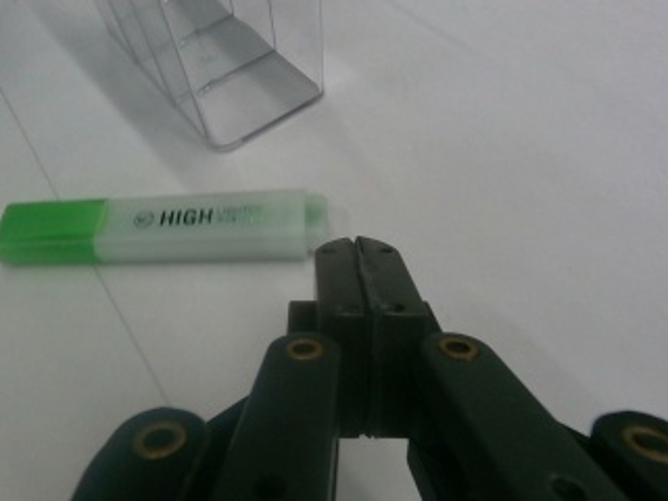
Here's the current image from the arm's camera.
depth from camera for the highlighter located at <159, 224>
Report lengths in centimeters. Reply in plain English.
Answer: In camera coordinates, the highlighter located at <159, 224> has a depth of 15.7 centimeters.
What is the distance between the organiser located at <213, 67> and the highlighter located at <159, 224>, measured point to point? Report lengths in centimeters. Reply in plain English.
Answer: The distance from the organiser located at <213, 67> to the highlighter located at <159, 224> is 10.2 centimeters.
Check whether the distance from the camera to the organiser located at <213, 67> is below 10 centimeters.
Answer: No.
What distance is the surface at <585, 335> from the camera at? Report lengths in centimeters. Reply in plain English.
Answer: The z-distance from the camera to the surface at <585, 335> is 14.6 centimeters.
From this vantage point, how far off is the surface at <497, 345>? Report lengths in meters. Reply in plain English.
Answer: Measured from the camera, the surface at <497, 345> is 0.145 meters away.
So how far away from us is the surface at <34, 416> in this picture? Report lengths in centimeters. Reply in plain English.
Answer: In camera coordinates, the surface at <34, 416> has a depth of 13.6 centimeters.
